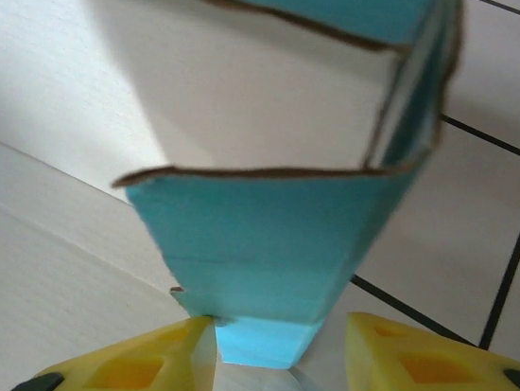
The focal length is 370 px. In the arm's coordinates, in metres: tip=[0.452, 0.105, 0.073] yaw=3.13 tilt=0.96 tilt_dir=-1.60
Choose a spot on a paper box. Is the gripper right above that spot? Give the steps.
Paper box: pixel (263, 241)
Going straight down, the gripper lands at: (278, 334)
Error right in the image ≈ -0.003 m
Error up in the image ≈ 0.007 m
Image right, in the arm's axes = (cos(yaw), sin(yaw)) = (cos(3.13), sin(3.13)) = (-1.000, 0.012)
Image up, in the arm's axes = (-sin(yaw), cos(yaw)) = (-0.012, -1.000)
Move = error right × image right + error up × image up = -0.003 × (-1.000, 0.012) + 0.007 × (-0.012, -1.000) = (0.003, -0.007) m
New position = tip + move = (0.452, 0.105) + (0.003, -0.007) = (0.455, 0.098) m
Length of the move = √(0.003² + (-0.007)²) = 0.008 m
Lined up (within 0.02 m)? 0.008 < 0.02, so yes
